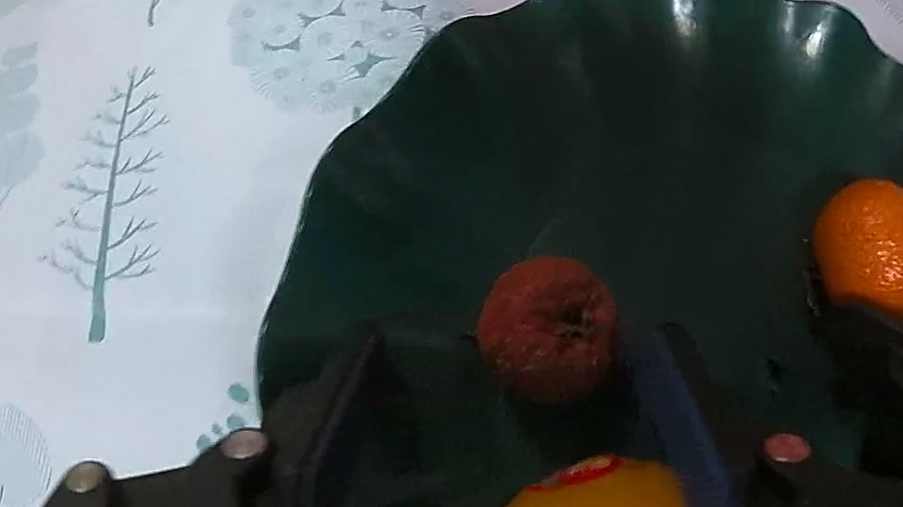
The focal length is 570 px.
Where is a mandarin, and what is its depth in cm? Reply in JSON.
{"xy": [875, 249], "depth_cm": 12.0}
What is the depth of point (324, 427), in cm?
8.2
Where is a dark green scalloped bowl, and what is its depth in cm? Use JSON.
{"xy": [660, 83], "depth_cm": 16.5}
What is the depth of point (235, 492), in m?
0.06
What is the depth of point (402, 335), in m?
0.13
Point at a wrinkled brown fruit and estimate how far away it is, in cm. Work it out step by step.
Position in the image: (547, 326)
Opposite edges: (546, 256), (546, 401)
Span in pixels = 401 - 256 = 145 px
True span: about 3.1 cm
Distance = focal length * true span / span in pixels = 570 * 3.1 / 145 = 12.2 cm
